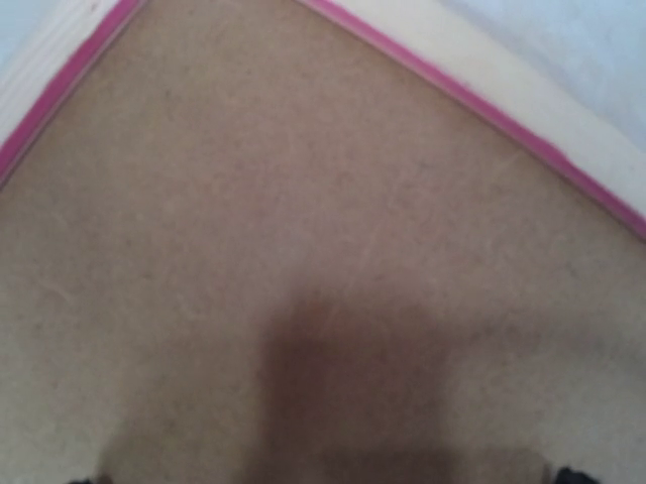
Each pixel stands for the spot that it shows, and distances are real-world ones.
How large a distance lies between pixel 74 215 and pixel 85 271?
13 mm

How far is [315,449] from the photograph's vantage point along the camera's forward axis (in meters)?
0.10

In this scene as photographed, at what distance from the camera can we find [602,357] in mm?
104

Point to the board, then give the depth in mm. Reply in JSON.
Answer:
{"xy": [202, 202], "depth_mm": 107}

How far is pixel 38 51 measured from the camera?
12.1cm

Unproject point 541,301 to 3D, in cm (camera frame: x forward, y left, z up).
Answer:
(10.6, -4.8, -1.3)

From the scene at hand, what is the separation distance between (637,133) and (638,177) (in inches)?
0.47

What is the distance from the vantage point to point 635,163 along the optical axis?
4.63 inches

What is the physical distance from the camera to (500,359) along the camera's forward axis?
0.10 m

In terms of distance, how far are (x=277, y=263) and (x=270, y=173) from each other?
0.02 meters

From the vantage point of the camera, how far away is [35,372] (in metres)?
0.10

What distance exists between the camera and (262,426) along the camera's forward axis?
0.10m

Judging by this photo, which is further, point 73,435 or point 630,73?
point 630,73

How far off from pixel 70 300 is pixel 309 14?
8.4cm

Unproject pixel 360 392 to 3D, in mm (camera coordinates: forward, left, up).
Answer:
(102, -9, -31)

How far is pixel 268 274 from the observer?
0.10 meters
